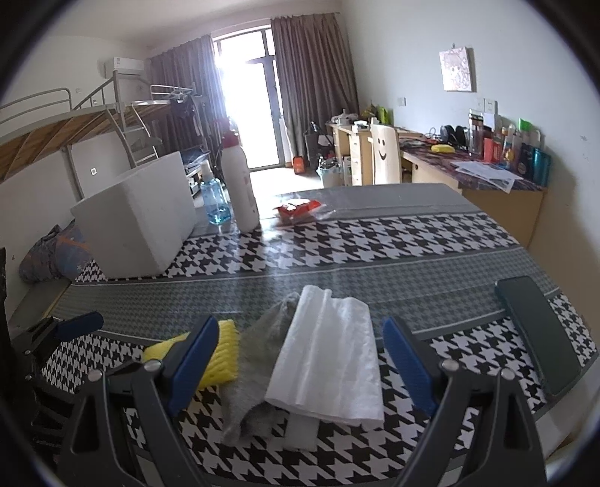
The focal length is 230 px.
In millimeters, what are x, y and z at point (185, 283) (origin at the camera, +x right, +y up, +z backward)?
(-161, -39, -290)

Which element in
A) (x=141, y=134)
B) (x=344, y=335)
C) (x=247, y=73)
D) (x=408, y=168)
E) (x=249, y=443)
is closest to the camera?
(x=249, y=443)

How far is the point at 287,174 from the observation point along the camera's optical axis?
330.4 centimetres

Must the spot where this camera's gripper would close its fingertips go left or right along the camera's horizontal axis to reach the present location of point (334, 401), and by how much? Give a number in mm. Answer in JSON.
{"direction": "right", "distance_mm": 22}

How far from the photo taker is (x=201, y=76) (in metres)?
2.580

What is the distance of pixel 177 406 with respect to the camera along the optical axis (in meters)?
0.059

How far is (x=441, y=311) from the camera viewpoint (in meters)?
0.196

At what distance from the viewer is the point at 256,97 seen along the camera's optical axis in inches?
119.84

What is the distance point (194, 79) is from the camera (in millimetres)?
2586

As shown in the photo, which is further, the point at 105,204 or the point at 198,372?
the point at 105,204

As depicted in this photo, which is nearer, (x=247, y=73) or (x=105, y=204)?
(x=105, y=204)

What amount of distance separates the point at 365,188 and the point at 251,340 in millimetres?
410

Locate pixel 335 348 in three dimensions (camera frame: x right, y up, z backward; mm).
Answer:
(26, -72, -165)

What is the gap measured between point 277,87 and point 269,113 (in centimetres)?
47.3

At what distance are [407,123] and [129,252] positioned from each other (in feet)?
7.274

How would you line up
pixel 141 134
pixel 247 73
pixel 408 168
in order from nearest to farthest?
1. pixel 408 168
2. pixel 141 134
3. pixel 247 73

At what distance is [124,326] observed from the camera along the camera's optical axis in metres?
0.228

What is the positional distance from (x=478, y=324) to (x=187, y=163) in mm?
3368

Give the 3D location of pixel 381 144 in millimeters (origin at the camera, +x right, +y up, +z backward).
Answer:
(404, 554, -1003)

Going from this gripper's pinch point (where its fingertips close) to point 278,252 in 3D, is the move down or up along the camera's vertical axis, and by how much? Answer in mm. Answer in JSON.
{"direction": "up", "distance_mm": 40}

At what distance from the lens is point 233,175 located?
329mm

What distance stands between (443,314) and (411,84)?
6.702ft

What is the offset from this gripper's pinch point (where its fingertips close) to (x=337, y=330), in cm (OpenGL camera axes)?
(2.9, -2.5, -4.9)

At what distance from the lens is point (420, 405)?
2.41 inches

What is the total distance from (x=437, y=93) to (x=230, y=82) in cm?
322.7

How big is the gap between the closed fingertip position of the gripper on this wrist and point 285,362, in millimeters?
50

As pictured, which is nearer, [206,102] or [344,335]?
[344,335]
